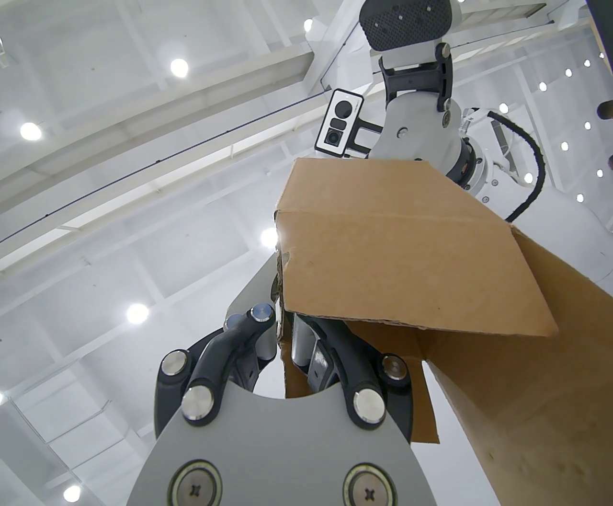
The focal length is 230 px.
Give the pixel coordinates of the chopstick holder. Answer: no chopstick holder in this image
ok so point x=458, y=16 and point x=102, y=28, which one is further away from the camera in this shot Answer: point x=102, y=28
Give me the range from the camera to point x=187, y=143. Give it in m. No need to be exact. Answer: 3.4 m
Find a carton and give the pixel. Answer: x=407, y=254
